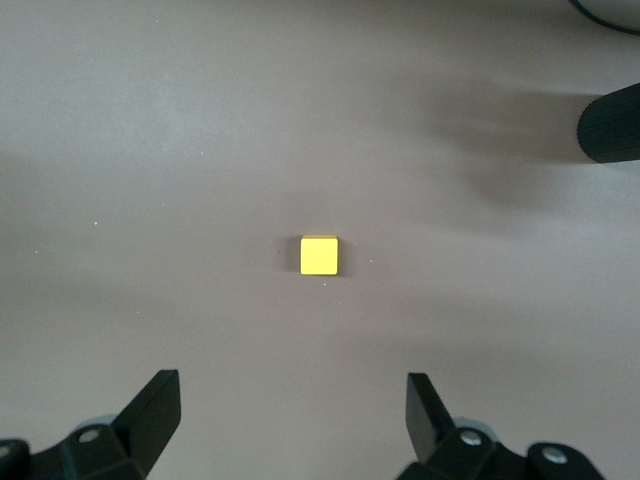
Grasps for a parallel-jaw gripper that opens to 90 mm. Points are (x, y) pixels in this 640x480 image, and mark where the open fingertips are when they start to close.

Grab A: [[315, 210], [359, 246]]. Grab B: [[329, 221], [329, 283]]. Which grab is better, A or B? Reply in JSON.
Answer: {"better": "B", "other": "slips"}

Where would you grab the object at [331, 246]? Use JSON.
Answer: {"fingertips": [[296, 252], [343, 252]]}

